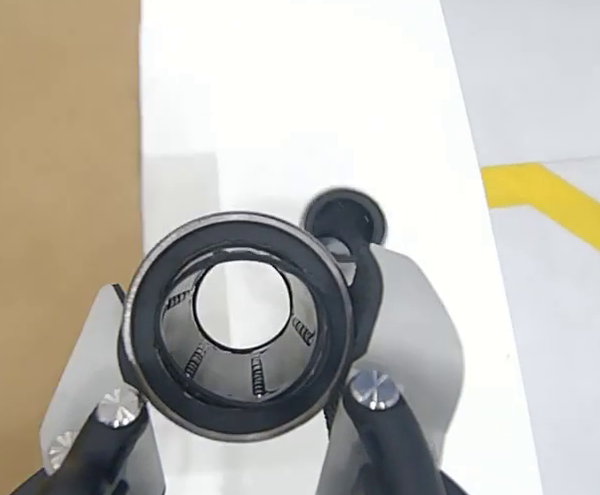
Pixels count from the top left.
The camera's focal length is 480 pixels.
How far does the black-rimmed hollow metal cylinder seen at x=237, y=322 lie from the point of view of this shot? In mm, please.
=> About 332 millimeters.
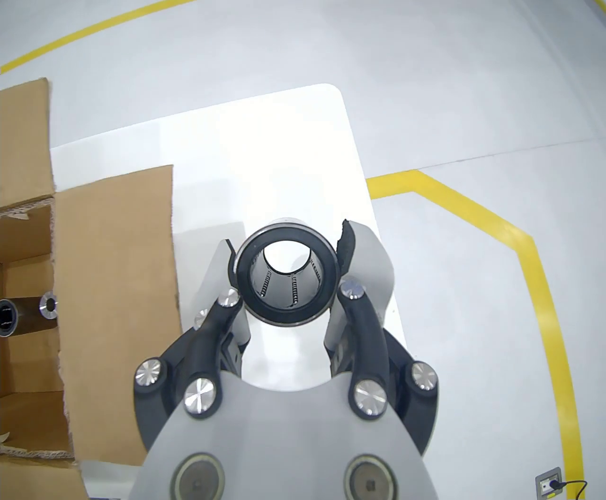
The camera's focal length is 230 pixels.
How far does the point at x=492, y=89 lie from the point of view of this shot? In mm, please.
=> About 1030 millimeters.
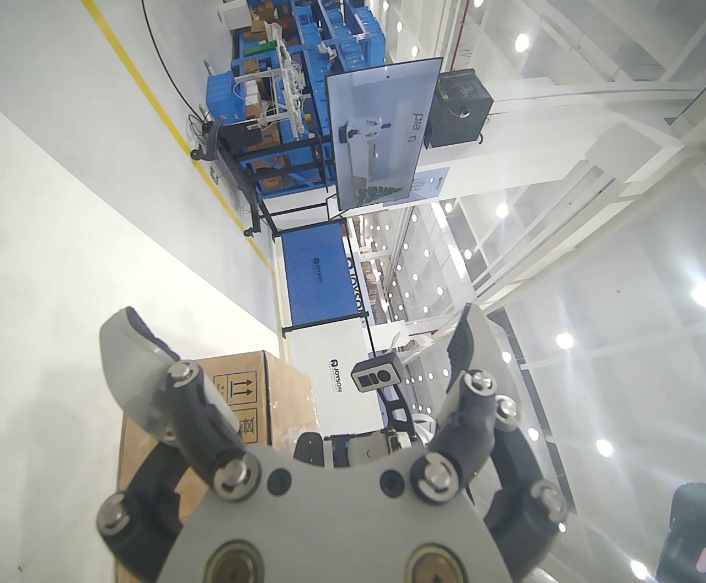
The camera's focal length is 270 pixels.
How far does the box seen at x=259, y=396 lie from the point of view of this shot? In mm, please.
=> About 275 millimeters.
